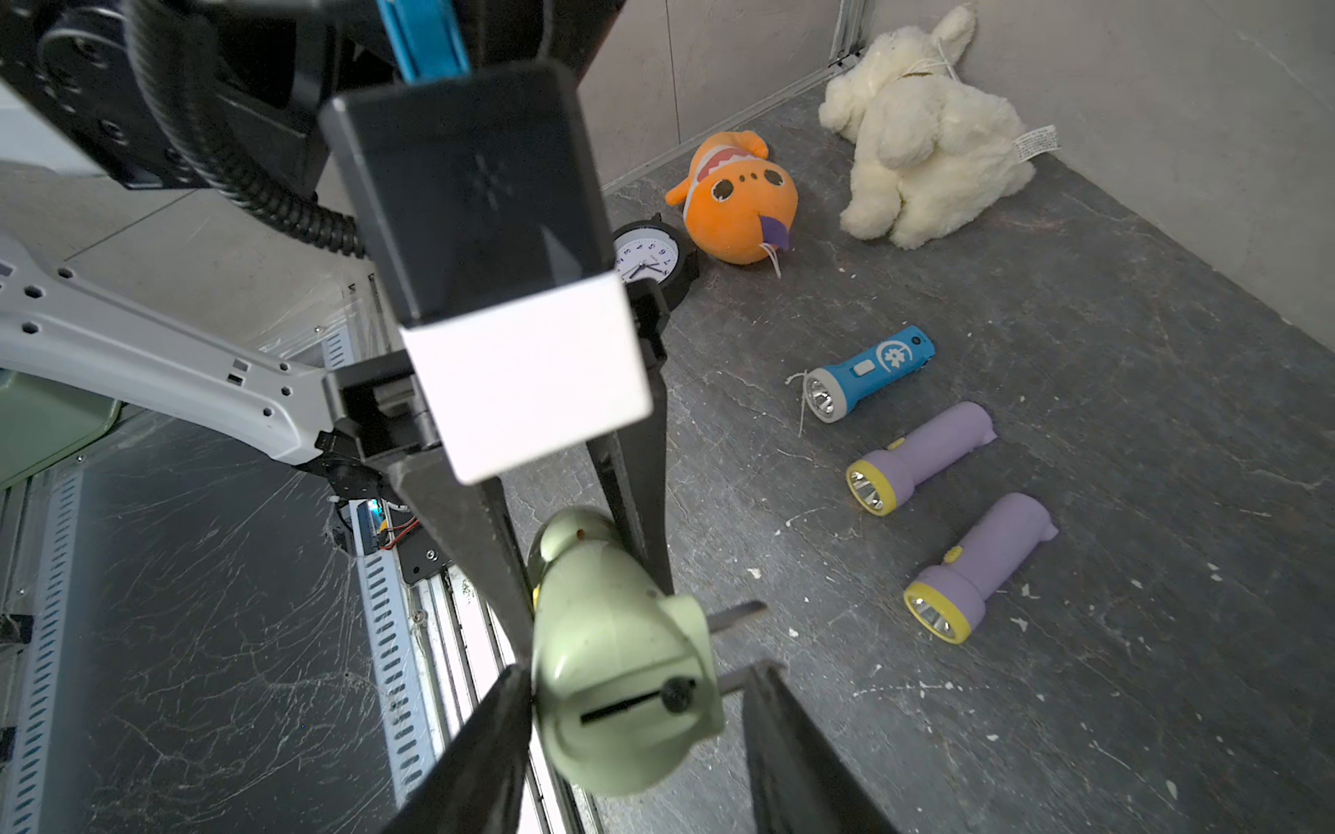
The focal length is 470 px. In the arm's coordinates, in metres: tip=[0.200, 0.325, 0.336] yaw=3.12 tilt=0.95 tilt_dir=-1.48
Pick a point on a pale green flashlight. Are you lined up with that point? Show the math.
Pale green flashlight: pixel (621, 650)
Spot straight below the gripper: (646, 684)
Offset right in the picture ~ -0.005 m
Offset up in the picture ~ 0.006 m
Picture right, in the arm's axes = (cos(yaw), sin(yaw)) = (cos(3.12), sin(3.12)) = (-1.000, 0.022)
Picture up, in the arm's axes = (-sin(yaw), cos(yaw)) = (-0.022, -1.000)
Move = offset right * picture right + offset up * picture up = -0.005 * (-1.000, 0.022) + 0.006 * (-0.022, -1.000) = (0.005, -0.006) m
Target = tip + move = (0.200, 0.325) + (0.005, -0.006) = (0.205, 0.319) m
Distance to move = sqrt(0.005**2 + (-0.006)**2) = 0.008 m
Lined up (within 0.02 m)? 0.008 < 0.02, so yes
